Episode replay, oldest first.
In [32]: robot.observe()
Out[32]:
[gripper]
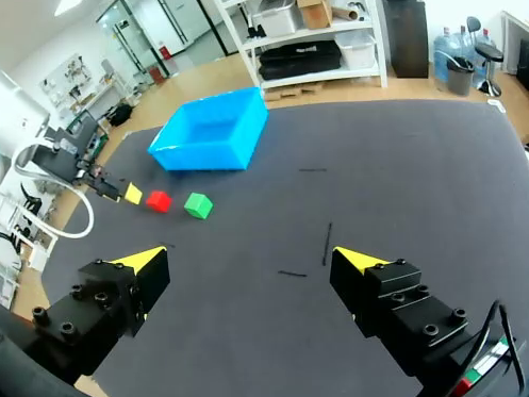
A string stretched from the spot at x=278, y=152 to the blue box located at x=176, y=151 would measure 0.19 meters.
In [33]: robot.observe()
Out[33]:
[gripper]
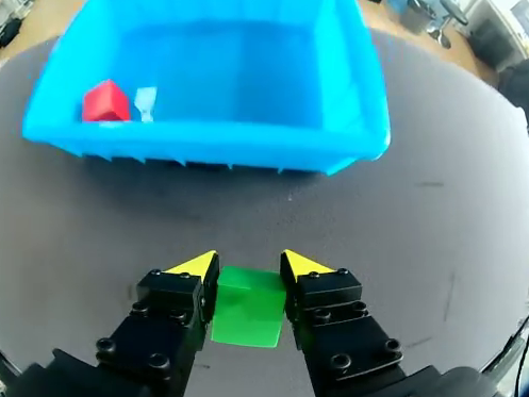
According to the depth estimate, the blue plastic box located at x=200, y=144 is 0.09 meters from the camera.
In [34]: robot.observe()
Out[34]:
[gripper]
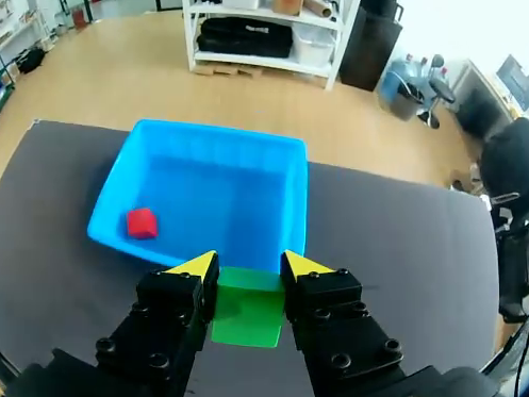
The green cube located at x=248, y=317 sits 0.10 meters from the camera.
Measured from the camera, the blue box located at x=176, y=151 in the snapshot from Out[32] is 0.40 meters away.
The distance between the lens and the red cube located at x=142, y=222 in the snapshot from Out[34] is 0.24 meters.
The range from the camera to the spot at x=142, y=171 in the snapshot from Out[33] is 0.16 meters.
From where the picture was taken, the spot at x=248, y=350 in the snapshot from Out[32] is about 0.22 meters away.
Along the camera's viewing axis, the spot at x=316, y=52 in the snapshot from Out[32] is 1.55 meters out.
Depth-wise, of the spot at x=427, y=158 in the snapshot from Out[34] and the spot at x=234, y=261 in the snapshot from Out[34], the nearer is the spot at x=234, y=261 in the snapshot from Out[34].
